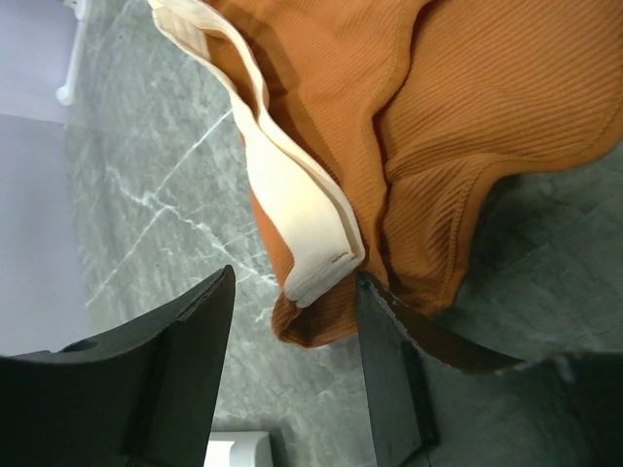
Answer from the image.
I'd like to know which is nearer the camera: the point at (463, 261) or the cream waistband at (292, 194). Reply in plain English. The point at (463, 261) is nearer.
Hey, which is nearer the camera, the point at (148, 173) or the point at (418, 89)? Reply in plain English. the point at (418, 89)
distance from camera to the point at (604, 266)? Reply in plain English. It's 9.8 centimeters away.
